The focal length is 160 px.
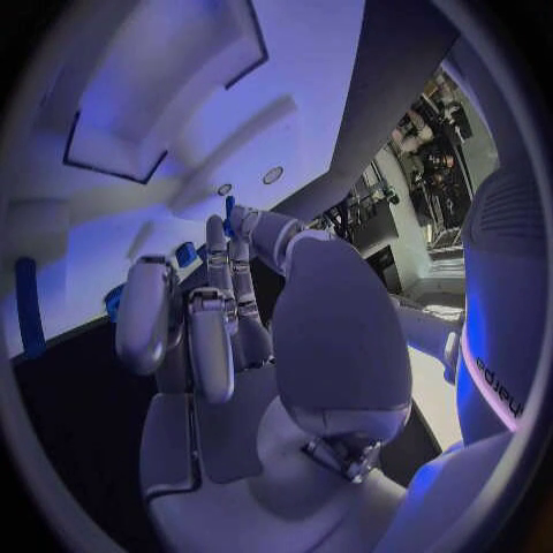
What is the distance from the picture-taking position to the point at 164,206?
0.321 feet

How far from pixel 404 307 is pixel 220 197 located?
55.1 cm

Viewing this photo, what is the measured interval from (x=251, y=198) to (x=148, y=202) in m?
0.109

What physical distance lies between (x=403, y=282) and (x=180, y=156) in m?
3.358

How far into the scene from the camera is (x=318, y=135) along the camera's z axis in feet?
0.405

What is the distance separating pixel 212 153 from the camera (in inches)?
3.25

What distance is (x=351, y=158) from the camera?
0.729 ft

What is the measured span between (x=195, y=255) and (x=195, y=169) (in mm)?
97

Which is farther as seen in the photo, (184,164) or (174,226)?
(174,226)

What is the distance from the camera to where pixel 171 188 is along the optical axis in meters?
0.088

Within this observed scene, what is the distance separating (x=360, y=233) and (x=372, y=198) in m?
0.317

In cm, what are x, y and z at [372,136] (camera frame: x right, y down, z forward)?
(15.6, -17.3, 17.2)

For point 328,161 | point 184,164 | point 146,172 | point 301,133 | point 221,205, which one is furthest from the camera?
point 328,161

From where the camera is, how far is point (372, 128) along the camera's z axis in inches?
5.91

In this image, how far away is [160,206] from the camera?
0.313 feet

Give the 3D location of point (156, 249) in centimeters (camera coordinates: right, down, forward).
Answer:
(-12.4, -2.2, 13.6)

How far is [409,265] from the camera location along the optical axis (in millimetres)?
2203

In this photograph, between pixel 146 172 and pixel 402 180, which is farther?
pixel 402 180

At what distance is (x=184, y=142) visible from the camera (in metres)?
0.063

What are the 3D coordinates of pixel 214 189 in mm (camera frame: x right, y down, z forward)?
(-47, -57, 114)

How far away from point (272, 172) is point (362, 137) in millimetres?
151

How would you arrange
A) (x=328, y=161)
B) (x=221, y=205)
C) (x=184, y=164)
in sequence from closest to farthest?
(x=184, y=164) < (x=221, y=205) < (x=328, y=161)

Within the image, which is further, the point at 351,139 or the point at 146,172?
the point at 351,139
